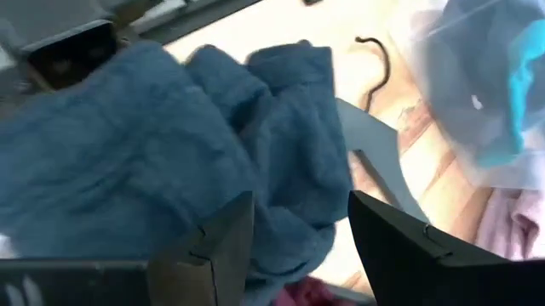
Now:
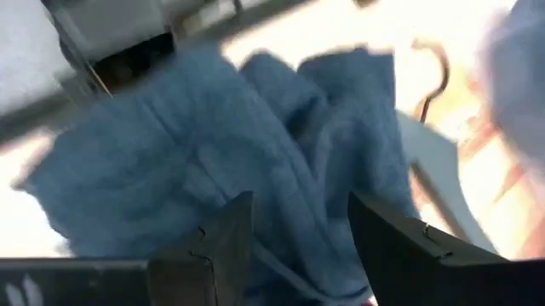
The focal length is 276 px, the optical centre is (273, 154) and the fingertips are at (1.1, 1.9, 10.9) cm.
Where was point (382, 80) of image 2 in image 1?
[322, 72]
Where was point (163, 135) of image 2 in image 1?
[107, 130]
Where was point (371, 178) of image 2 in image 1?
[311, 166]
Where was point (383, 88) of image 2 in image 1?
[322, 80]
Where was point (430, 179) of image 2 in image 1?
[372, 165]
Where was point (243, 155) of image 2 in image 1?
[187, 148]
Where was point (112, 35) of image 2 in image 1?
[48, 30]
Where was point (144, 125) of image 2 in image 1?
[86, 121]
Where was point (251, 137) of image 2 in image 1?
[195, 131]
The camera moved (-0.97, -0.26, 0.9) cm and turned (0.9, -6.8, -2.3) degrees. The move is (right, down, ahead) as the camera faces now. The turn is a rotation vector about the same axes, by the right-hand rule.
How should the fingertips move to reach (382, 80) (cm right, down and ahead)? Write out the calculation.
Match in image 1: (322, 72)
Lens distortion: small, but the shift is too small to rely on once the turn is undone
Depth ≈ 15.2 cm
Right of the camera = (x − centre x) × depth / focal length = (382 − 273) × 15.2 / 276 = 6.0 cm
Down from the camera = (y − centre y) × depth / focal length = (80 − 154) × 15.2 / 276 = -4.1 cm
Offset = (right, down, depth) − fingertips = (6.0, -4.1, 15.2) − (1.1, 1.9, 10.9) = (4.9, -6.0, 4.3) cm
If I closed now, would that point be between the fingertips? no
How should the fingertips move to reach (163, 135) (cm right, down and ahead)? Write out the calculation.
Match in image 1: (107, 130)
Lens distortion: small, but the shift is too small to rely on once the turn is undone
Depth ≈ 10.6 cm
Right of the camera = (x − centre x) × depth / focal length = (163 − 273) × 10.6 / 276 = -4.2 cm
Down from the camera = (y − centre y) × depth / focal length = (135 − 154) × 10.6 / 276 = -0.7 cm
Offset = (right, down, depth) − fingertips = (-4.2, -0.7, 10.6) − (1.1, 1.9, 10.9) = (-5.3, -2.6, -0.3) cm
If I closed now, would that point be between the fingertips? no
